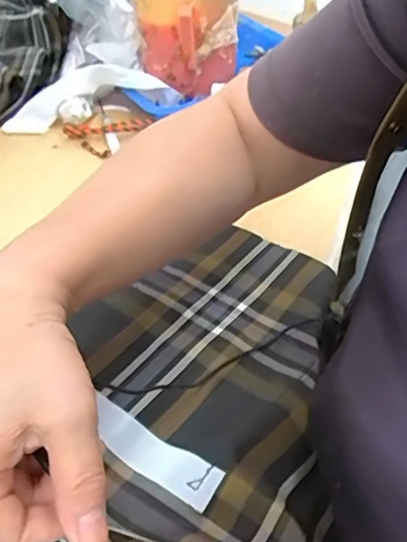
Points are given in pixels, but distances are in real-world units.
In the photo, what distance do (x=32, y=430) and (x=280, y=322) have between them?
8.37 inches

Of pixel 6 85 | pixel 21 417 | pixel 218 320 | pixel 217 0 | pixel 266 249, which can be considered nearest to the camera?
pixel 21 417

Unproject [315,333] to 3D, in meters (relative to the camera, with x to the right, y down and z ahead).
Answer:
(0.077, 0.043, 0.371)

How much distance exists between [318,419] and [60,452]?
13.3 cm

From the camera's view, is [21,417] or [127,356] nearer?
[21,417]

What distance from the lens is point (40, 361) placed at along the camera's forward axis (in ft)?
0.730

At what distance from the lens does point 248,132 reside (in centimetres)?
33.1

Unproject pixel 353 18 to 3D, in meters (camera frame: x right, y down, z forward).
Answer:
(0.074, -0.125, 0.269)

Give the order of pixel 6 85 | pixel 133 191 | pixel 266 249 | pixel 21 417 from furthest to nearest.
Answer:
pixel 6 85 > pixel 266 249 > pixel 133 191 > pixel 21 417

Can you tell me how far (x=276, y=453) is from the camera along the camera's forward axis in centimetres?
31.1

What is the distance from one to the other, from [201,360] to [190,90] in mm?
375

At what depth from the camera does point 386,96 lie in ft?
0.952

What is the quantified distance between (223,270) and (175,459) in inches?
6.43

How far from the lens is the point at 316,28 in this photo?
29.6 centimetres

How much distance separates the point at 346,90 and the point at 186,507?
23.7 centimetres

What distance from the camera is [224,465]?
29.8cm

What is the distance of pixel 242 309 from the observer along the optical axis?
15.73 inches

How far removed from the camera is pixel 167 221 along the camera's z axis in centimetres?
29.6

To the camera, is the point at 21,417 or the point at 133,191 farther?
the point at 133,191

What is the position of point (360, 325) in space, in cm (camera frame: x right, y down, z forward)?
(7.9, 2.7, 27.3)

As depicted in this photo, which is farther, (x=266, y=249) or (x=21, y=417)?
(x=266, y=249)

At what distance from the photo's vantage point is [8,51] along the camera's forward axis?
0.700 meters

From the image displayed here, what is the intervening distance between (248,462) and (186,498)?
0.038 meters
